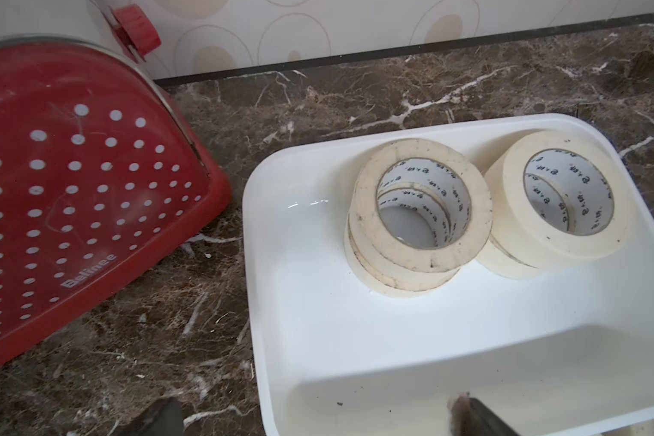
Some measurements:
the tape roll at (561, 190) left/right of gripper = right
forward gripper travel left to the tape roll at (561, 190) (inches) = 9
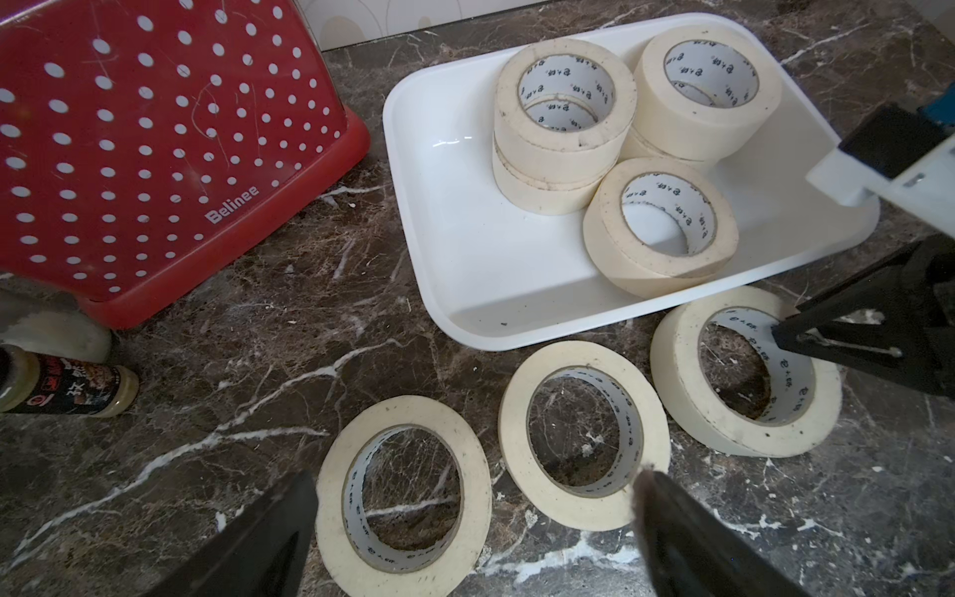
the small spice bottle at (77, 382) left/right of gripper = left
forward gripper travel left to the tape roll at (595, 506) (inches) = 3
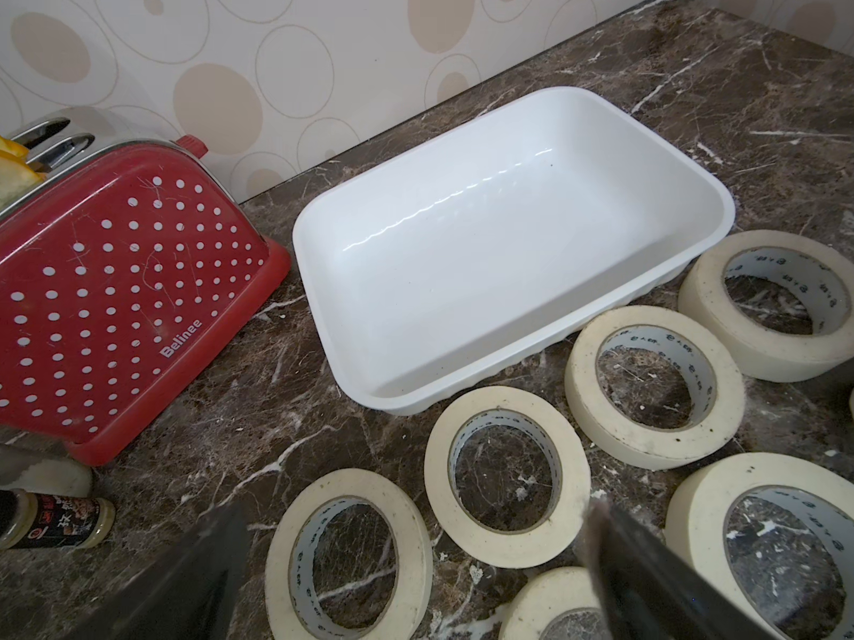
the shallow white plastic box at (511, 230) left/right of gripper = right
forward gripper travel left to the red white-dotted toaster (inches) = 8
